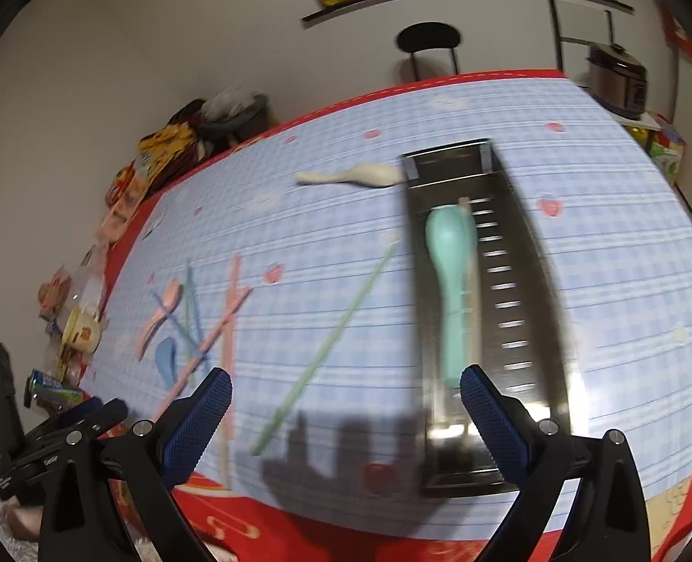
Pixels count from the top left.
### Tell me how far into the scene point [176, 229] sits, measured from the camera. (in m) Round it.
0.50 m

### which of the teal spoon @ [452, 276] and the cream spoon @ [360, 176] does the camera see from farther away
The cream spoon

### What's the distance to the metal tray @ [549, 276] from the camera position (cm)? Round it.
15 cm

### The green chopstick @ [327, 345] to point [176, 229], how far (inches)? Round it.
18 in

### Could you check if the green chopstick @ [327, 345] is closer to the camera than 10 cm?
No

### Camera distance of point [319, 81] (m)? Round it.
1.04 m

